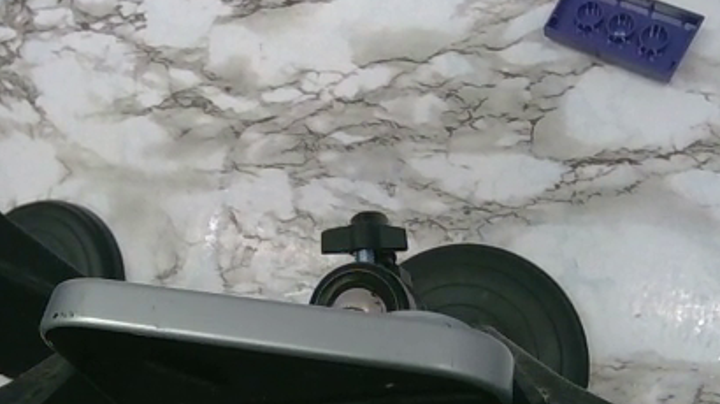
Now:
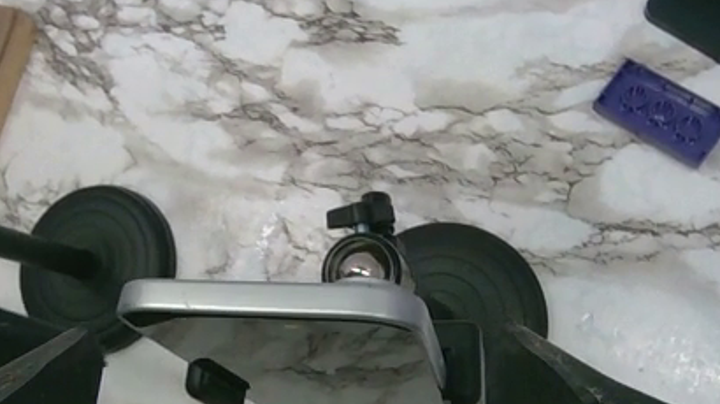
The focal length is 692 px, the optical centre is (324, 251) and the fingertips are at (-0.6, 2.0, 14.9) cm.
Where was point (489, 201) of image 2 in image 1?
[446, 154]
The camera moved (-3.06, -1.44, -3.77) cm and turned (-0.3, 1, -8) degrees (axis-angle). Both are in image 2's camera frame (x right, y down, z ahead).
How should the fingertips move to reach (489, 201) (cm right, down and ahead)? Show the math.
Match in image 1: (446, 154)
Lens distortion: small
With the camera's turn undone = (446, 154) rotated by (0.3, -1, 8) degrees = (446, 168)
Parallax in x = 446 - 489 = -43 px
Pixels from centre = 446 - 324 = 122 px
Depth = (focal length · move right - pixels from centre · move ahead) / parallax = (692 · (-3.06) - 122 · (-3.77)) / (-43) = (-2117.52 - (-459.94)) / (-43) = -1657.58 / (-43) = 38.5 cm
Right of the camera = (x - centre x) · depth / focal length = (489 - 324) · 38.5 / 692 = 9.2 cm
Down from the camera = (y - centre y) · depth / focal length = (201 - 251) · 38.5 / 692 = -2.8 cm
From the fingertips = (right, down, depth) - fingertips = (9.2, -2.8, 38.5) - (-0.6, 2.0, 14.9) = (9.8, -4.8, 23.6) cm
Between the fingers? no
